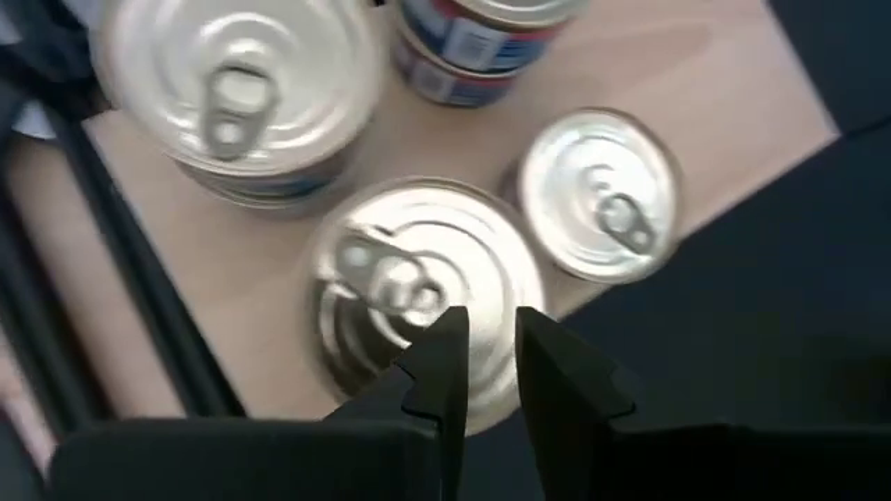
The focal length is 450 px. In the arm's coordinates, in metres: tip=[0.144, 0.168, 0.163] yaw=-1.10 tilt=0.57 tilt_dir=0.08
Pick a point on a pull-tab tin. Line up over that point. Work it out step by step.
Pull-tab tin: at (404, 291)
Going straight down, the gripper lands at: (401, 334)
Offset right in the image ≈ -0.016 m
Offset up in the image ≈ 0.014 m
Image right, in the arm's axes = (cos(yaw), sin(yaw)) = (cos(-1.10), sin(-1.10)) = (0.454, -0.891)
Image up, in the arm's axes = (-sin(yaw), cos(yaw)) = (0.891, 0.454)
Move = offset right × image right + offset up × image up = -0.016 × (0.454, -0.891) + 0.014 × (0.891, 0.454) = (0.005, 0.021) m
New position = tip + move = (0.144, 0.168) + (0.005, 0.021) = (0.149, 0.189) m
Length of the move = √(0.005² + 0.021²) = 0.022 m
Lined up to begin with (within 0.02 m)? 0.022 ≥ 0.02, so no
